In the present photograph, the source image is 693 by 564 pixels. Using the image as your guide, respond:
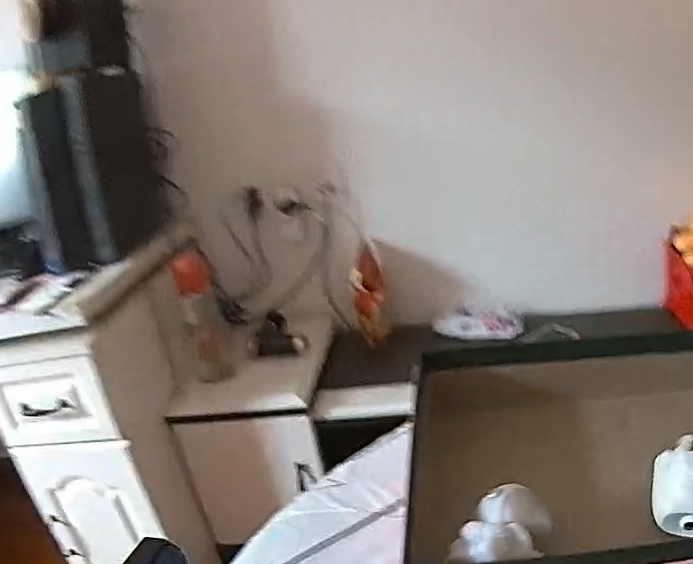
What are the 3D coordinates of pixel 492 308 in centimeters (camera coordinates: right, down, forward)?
(33.4, 6.0, 139.0)

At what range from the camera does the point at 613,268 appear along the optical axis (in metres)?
1.321

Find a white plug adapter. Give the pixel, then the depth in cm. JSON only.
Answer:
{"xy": [692, 493], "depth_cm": 28.4}

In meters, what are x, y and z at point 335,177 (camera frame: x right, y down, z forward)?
(-0.027, -0.231, 1.345)

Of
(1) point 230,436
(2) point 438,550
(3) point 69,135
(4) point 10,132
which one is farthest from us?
(4) point 10,132

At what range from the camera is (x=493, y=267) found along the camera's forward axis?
136.1cm

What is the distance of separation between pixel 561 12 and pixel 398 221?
0.586 metres

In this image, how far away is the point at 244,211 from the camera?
138.5 centimetres

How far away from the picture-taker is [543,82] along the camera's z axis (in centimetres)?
122.1

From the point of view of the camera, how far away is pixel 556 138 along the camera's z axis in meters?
1.252

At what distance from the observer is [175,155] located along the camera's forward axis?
4.500ft

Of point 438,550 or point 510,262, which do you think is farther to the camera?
point 510,262

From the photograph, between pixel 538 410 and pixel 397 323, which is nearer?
pixel 538 410

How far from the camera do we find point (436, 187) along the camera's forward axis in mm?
1323

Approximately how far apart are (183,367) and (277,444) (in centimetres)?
26.3

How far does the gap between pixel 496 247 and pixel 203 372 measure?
688 mm

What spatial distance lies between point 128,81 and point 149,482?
79.9 centimetres

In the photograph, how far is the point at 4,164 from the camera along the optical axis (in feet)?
4.159
